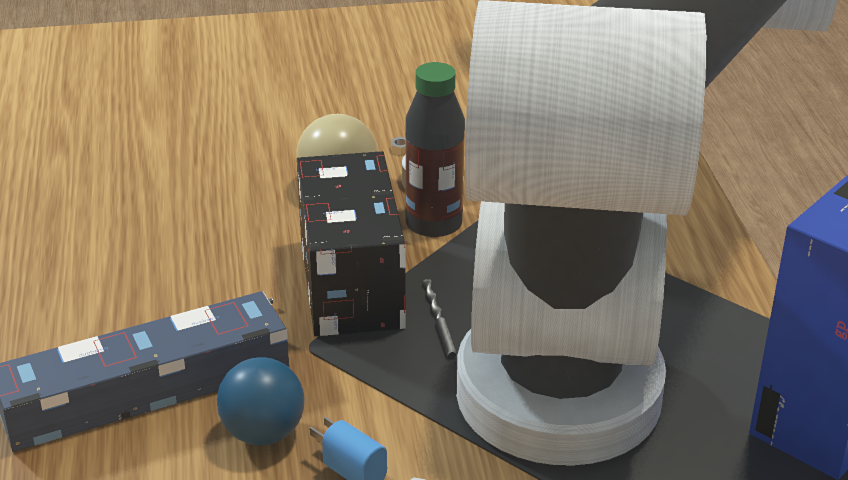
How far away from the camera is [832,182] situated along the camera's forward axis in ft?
9.508

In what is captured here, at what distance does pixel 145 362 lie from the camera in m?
0.955

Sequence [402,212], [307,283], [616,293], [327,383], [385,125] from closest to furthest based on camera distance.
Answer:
[616,293], [327,383], [307,283], [402,212], [385,125]

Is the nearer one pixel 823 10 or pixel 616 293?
pixel 616 293

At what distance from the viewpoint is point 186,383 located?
972 mm

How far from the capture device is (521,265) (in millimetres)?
857

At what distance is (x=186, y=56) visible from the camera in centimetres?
137.8

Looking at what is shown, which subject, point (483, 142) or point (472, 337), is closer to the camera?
point (483, 142)

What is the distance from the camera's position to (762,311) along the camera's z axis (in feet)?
3.489

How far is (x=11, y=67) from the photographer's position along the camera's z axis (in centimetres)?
135.9

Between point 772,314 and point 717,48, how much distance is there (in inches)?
6.77

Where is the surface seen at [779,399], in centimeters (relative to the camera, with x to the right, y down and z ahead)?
(22.7, 10.2, 92.2)

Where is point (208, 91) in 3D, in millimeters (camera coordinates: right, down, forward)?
(-197, -136, 1324)

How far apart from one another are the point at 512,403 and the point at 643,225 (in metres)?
0.145

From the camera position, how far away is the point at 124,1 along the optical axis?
3.542 m

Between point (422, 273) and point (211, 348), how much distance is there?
197 mm

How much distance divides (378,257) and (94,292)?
9.04 inches
